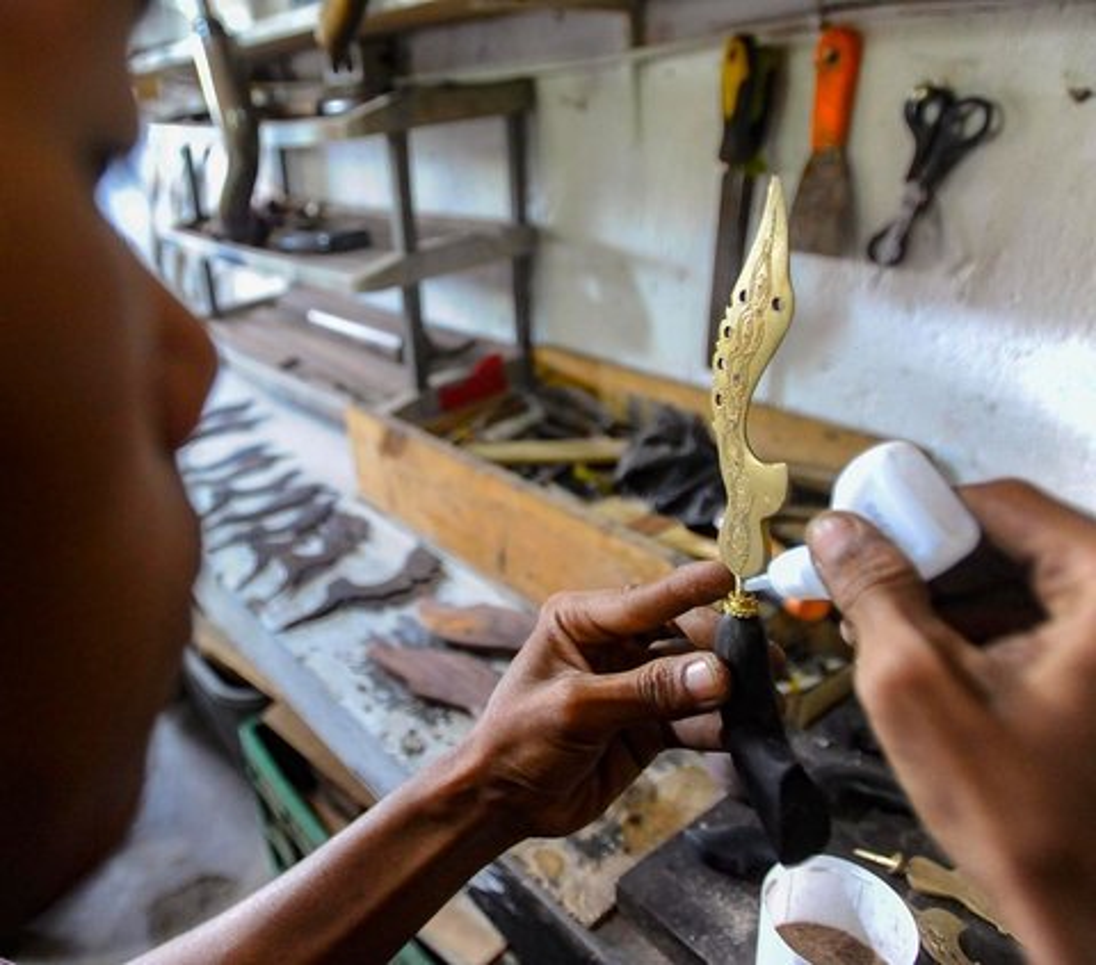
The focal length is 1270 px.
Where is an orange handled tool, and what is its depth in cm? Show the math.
Position in the image: (829, 149)
Opposite edges: (818, 254), (841, 28)
Apparent size = sqrt((841 - 818)^2 + (254 - 28)^2) = 227 px
Physical size ≈ 21.0 cm
Depth = focal length * physical size / apparent size = 1270 * 21.0 / 227 = 117.5 cm
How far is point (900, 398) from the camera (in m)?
1.215
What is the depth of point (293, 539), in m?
1.491
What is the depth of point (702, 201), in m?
1.340
